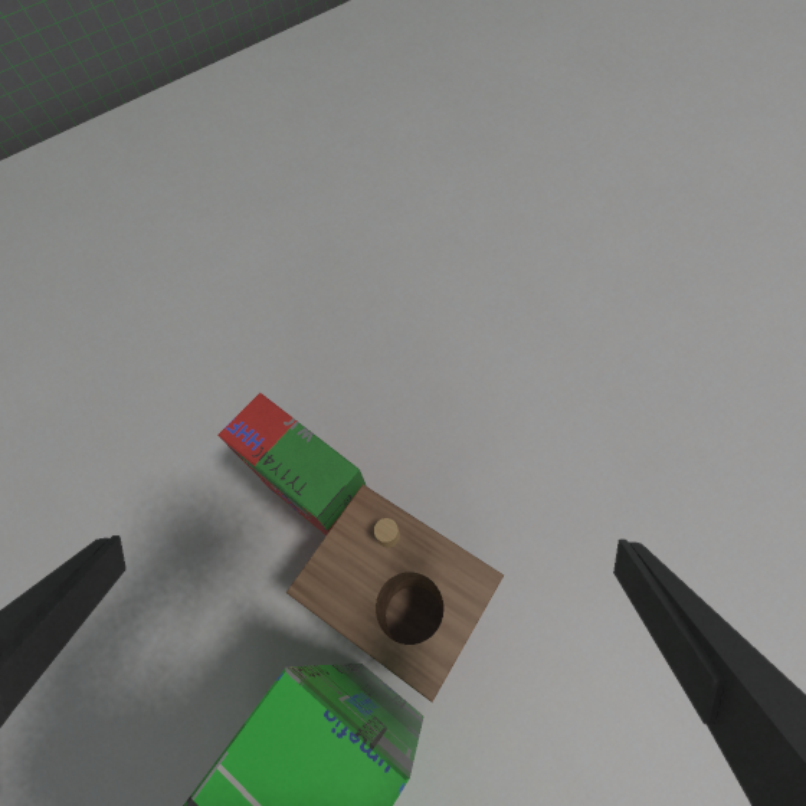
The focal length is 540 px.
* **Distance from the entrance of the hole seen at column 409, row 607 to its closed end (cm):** 5.0 centimeters
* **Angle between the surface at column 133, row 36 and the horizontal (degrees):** 90 degrees
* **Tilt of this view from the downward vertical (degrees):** 26 degrees
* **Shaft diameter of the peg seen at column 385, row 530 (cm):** 1.0 centimeters
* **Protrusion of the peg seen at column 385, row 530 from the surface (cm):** 1.2 centimeters
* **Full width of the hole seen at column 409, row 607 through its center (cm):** 2.8 centimeters
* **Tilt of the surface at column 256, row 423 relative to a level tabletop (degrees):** 0 degrees
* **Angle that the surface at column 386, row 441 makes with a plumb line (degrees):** 90 degrees
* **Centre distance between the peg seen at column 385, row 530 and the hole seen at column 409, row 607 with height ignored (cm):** 3.0 centimeters
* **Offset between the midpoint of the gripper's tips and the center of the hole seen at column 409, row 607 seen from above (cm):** 0.2 centimeters
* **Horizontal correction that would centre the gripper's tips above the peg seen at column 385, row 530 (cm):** 2.9 centimeters
